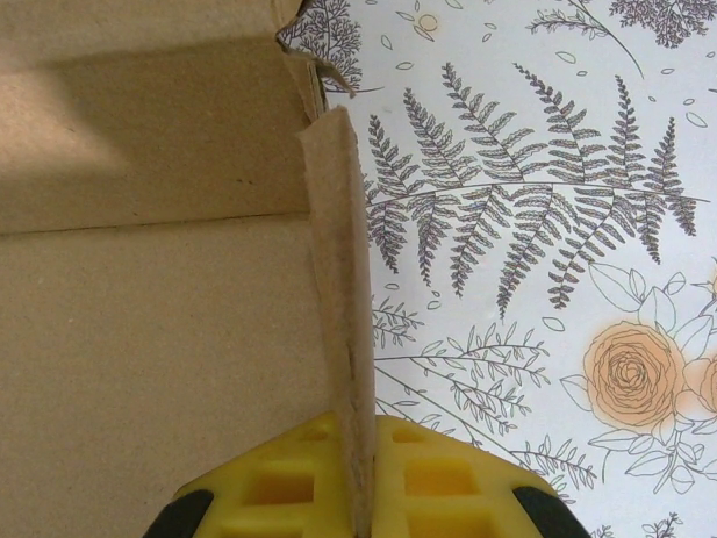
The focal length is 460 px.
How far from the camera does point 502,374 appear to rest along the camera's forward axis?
0.168 meters

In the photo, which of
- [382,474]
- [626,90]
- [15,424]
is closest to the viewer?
[382,474]

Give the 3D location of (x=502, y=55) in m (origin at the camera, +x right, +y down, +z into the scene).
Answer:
(0.059, -0.087, 0.183)

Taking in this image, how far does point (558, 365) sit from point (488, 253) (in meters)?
0.049

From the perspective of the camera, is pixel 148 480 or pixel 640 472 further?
pixel 640 472

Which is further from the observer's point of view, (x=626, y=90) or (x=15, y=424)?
(x=626, y=90)

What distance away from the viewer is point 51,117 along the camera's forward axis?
0.293 feet

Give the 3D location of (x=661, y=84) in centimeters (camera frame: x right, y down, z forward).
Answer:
(12.7, -7.7, 18.7)

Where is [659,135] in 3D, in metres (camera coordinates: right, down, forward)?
(0.124, -0.055, 0.184)

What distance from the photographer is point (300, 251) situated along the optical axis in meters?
0.136

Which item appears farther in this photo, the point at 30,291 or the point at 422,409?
the point at 422,409

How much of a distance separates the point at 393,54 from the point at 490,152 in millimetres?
55

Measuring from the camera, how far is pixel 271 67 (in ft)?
0.262

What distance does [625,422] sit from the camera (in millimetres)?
169

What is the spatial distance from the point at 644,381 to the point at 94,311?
194mm

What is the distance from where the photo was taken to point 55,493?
13.2 cm

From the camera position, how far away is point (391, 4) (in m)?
0.182

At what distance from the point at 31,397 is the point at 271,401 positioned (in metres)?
0.073

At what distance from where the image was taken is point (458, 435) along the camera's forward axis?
0.538 ft

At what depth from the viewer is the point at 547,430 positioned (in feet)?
0.547

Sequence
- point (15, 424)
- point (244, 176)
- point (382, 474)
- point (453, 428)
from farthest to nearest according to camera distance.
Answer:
point (453, 428)
point (15, 424)
point (244, 176)
point (382, 474)

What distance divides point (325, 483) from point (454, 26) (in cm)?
18.1

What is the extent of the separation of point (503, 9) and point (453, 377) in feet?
0.493
